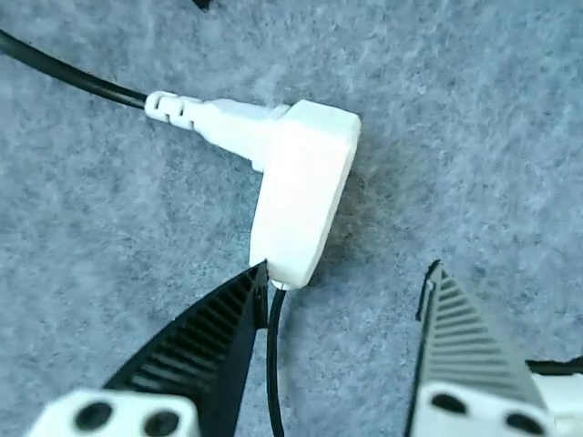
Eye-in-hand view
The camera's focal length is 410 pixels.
Prompt: Tell me how far into the scene pixel (x=390, y=320) sits, measured from the camera.
Response: approximately 152 millimetres

Prompt: depth of pixel (x=417, y=296)
Response: approximately 147 millimetres

Prompt: From pixel (x=417, y=296), how far is pixel (x=397, y=95)?
Response: approximately 70 millimetres

Prompt: In three-dimensional space, how far apart are pixel (x=114, y=309) and pixel (x=175, y=123)?
Response: approximately 80 millimetres

Prompt: How far are pixel (x=265, y=86) and pixel (x=390, y=320) from each other?
Response: approximately 93 millimetres

Prompt: depth from camera for pixel (x=366, y=309)
Response: approximately 151 millimetres

Prompt: What depth would a depth sensor at the camera report for pixel (x=397, y=95)?
Response: approximately 121 millimetres

Prompt: Quick one: pixel (x=265, y=86) or pixel (x=114, y=309), which is farther out from the camera?
Response: pixel (x=114, y=309)

